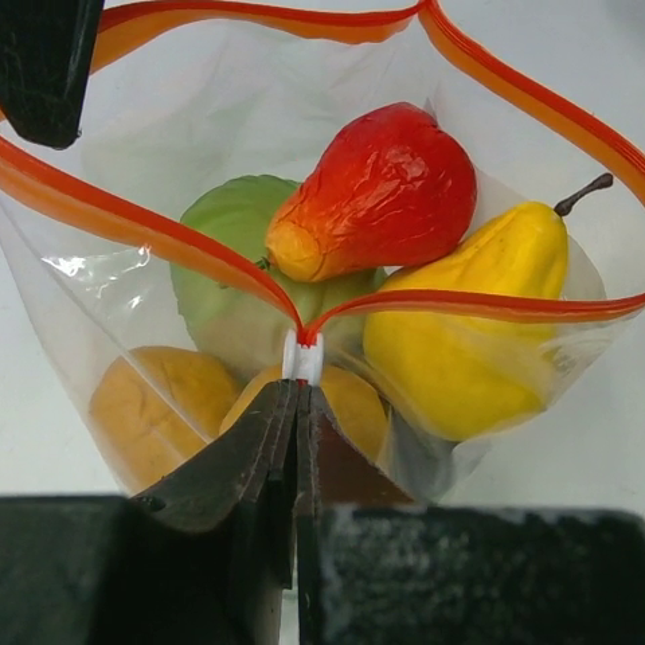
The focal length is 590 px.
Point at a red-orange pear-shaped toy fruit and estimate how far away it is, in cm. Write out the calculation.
Position in the image: (378, 211)
Opposite edges: (327, 278), (442, 131)
Size in the image = sqrt((442 - 327)**2 + (278 - 131)**2) = 187 px
Actual size ~ 7.1 cm
Depth = focal length * actual size / size in the image = 590 * 7.1 / 187 = 22.4 cm
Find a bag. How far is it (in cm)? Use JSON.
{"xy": [441, 352], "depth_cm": 20.1}
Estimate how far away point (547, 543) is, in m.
0.032
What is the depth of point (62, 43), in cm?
13.2
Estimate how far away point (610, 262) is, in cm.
36.0
